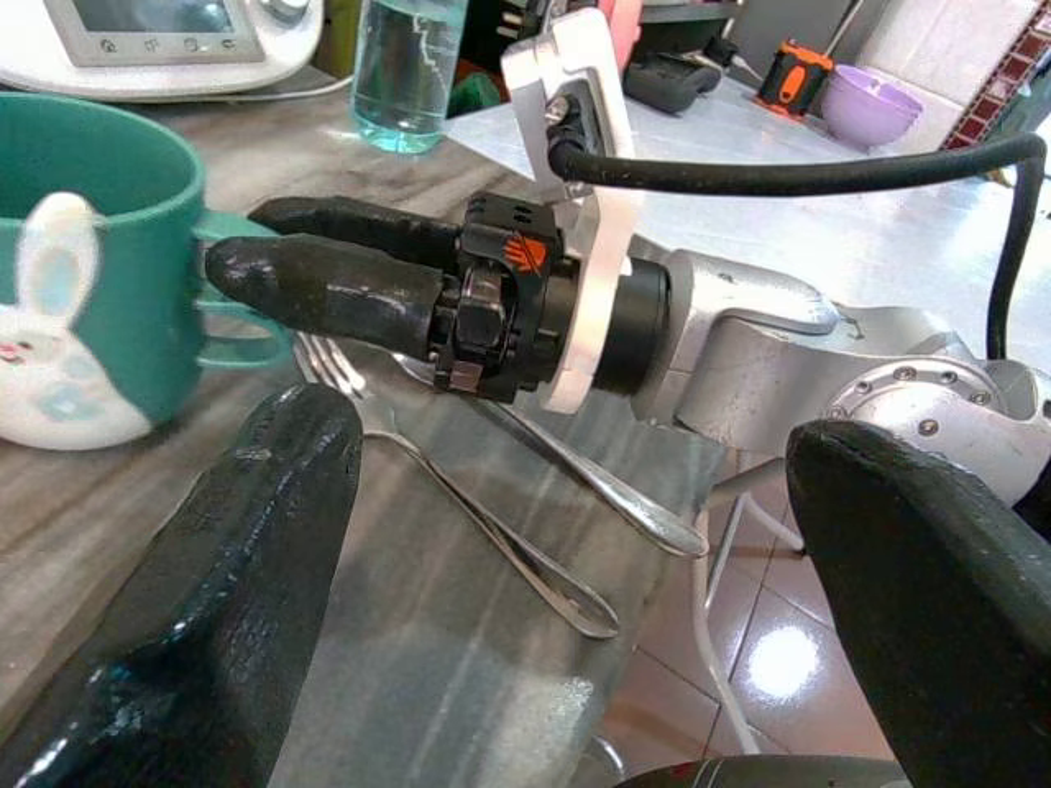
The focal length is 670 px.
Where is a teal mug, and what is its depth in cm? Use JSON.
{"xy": [107, 348], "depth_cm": 18.7}
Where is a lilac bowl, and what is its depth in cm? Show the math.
Pixel: (866, 110)
Endpoints: (827, 92), (905, 131)
Span in the image = √((905 - 827)² + (131 - 92)²) = 87 px
Actual span ≈ 11.9 cm
Distance = focal length · actual span / span in the image = 670 · 11.9 / 87 = 91.6 cm
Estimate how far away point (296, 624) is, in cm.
7.5
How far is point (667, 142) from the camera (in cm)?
70.3
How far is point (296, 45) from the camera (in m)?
0.458
